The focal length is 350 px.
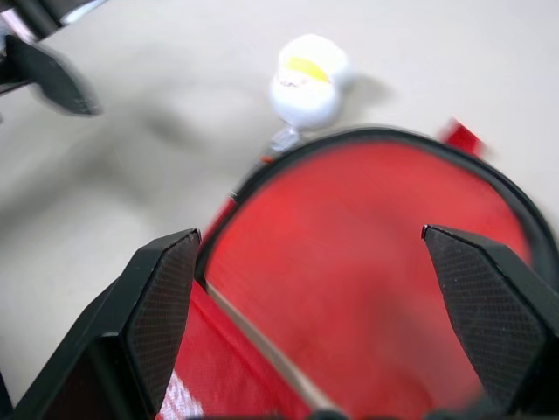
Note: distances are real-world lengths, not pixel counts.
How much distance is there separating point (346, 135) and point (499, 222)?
0.104 m

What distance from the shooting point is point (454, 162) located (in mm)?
204

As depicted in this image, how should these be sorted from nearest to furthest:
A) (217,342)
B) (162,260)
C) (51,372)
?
1. (51,372)
2. (162,260)
3. (217,342)

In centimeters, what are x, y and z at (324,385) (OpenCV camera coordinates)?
(2.4, 8.4, 16.2)

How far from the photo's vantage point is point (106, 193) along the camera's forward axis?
0.290 m

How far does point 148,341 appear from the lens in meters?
0.066

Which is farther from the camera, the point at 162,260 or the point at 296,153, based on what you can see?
the point at 296,153

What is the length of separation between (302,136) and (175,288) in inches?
7.71

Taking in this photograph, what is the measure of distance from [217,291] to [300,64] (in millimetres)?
163

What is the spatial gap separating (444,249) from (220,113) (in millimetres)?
256

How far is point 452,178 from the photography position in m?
0.199

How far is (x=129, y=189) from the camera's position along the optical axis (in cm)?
28.8

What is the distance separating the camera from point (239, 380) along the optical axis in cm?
17.3

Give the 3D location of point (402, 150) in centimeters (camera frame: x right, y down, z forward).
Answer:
(8.1, -3.7, 21.6)

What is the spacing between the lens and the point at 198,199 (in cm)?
26.5

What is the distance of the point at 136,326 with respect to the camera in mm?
62

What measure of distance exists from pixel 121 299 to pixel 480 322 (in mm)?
76

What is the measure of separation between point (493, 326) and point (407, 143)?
165 mm

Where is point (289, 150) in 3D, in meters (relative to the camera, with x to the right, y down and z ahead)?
(0.011, -0.040, 0.239)

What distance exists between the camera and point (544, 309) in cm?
6.1

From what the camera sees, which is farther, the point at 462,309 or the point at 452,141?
the point at 452,141

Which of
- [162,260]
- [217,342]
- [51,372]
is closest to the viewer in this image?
[51,372]

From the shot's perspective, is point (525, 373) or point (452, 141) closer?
point (525, 373)
